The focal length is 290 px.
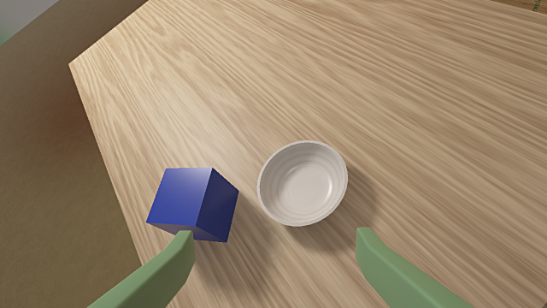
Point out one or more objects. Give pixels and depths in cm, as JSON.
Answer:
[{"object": "bowl", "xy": [302, 183], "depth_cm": 30.9}, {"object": "block", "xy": [194, 204], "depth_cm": 27.6}]

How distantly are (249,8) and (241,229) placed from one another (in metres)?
0.40

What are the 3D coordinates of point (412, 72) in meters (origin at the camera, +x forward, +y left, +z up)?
(0.333, -0.157, 0.092)

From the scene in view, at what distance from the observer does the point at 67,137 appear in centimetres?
191.9

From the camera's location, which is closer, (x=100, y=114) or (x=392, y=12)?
(x=392, y=12)

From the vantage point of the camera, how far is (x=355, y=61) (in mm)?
372

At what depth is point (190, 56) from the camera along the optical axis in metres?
0.52

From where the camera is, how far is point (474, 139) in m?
0.27

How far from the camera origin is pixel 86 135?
184.5 centimetres

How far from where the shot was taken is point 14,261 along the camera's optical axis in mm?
1500

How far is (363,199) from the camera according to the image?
0.921ft

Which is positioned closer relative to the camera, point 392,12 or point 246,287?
point 246,287

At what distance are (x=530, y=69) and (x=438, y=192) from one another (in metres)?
0.16

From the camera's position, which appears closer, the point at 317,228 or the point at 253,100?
the point at 317,228

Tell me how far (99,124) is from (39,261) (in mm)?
1371

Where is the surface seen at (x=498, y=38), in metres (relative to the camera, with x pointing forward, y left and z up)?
(0.315, -0.241, 0.123)

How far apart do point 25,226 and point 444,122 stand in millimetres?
2064

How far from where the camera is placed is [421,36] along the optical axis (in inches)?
13.94
